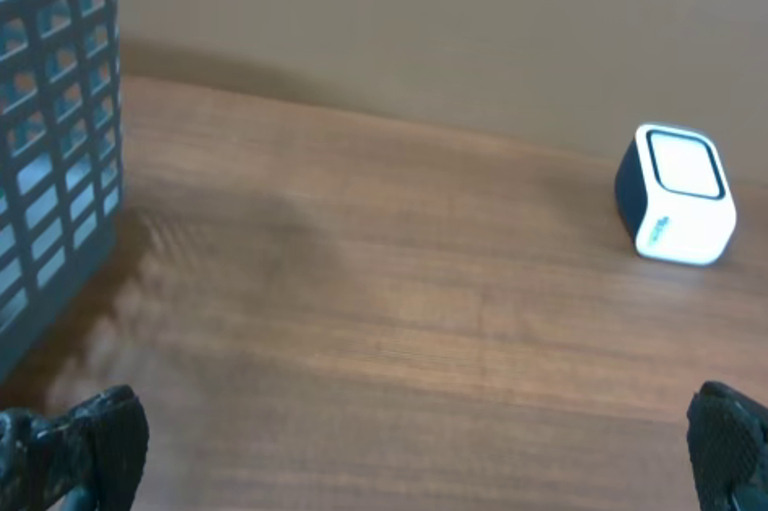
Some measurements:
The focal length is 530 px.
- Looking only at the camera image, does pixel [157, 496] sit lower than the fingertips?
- Yes
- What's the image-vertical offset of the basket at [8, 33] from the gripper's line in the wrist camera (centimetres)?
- Up 5 cm
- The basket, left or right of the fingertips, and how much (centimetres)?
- Left 18 cm
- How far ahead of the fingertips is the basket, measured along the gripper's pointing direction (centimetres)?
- Approximately 18 cm
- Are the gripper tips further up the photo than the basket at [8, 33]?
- No
